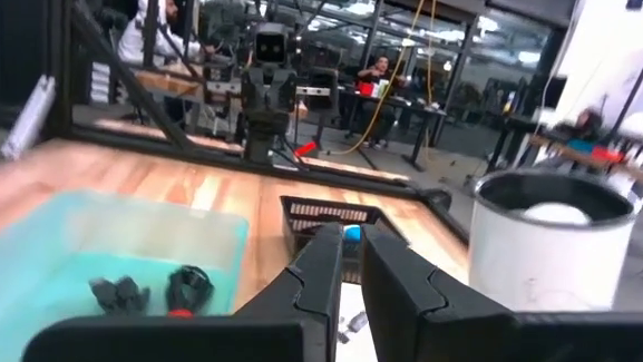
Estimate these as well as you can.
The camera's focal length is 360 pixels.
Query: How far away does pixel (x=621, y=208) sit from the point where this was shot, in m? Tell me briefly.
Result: Close to 0.25 m.
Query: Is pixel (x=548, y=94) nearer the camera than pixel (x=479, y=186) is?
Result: no
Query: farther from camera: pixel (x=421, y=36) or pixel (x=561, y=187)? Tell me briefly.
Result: Pixel (x=421, y=36).
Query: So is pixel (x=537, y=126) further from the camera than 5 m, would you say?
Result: no
